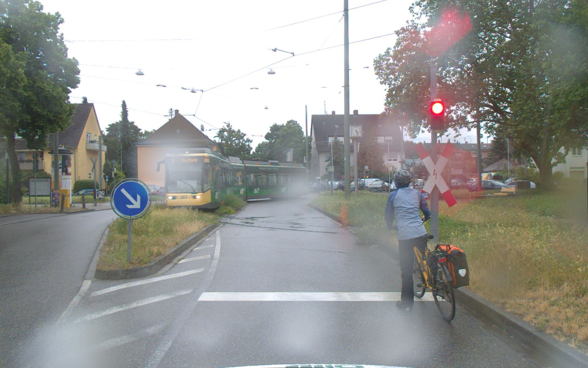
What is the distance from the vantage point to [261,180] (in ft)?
137

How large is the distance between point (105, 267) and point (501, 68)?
28.2 m

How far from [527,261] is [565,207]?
1279 cm

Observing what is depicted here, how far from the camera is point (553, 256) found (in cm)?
660

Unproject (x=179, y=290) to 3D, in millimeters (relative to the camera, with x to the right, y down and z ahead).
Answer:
(-2073, 1821, 8623)

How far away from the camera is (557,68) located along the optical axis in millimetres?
21074

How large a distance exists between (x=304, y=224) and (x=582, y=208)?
995 cm

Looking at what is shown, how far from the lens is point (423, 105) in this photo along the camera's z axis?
33.6 meters

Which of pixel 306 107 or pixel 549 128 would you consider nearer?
pixel 549 128

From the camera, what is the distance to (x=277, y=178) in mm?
44508

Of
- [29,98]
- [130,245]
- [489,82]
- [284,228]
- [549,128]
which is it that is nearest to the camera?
[130,245]

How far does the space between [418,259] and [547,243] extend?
8.38ft

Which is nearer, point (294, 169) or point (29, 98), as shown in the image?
point (29, 98)

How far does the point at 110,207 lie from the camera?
8.44 metres

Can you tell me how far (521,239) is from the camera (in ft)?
26.0

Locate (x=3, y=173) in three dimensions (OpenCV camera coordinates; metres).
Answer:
(-22.36, -0.57, 37.39)

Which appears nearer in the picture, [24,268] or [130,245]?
[24,268]

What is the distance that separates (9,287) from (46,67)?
26.8 meters

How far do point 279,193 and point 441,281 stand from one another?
38.9 metres

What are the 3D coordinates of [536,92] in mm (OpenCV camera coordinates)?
(13482, -4800, 28085)

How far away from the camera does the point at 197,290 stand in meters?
8.65

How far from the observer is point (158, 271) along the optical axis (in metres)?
8.45

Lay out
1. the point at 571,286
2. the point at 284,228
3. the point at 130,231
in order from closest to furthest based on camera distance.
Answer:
the point at 571,286, the point at 130,231, the point at 284,228
